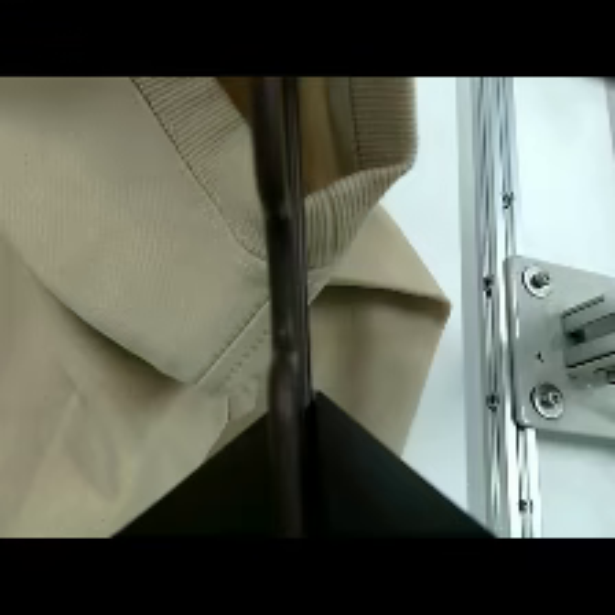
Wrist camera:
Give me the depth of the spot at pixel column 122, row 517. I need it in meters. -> 0.243
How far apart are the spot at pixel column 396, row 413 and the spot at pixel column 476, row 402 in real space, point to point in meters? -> 0.051
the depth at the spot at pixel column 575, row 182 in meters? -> 0.432
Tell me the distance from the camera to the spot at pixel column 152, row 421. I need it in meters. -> 0.257
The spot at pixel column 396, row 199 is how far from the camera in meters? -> 0.380
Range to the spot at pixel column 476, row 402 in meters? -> 0.355
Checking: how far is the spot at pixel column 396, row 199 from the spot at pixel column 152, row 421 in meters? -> 0.200
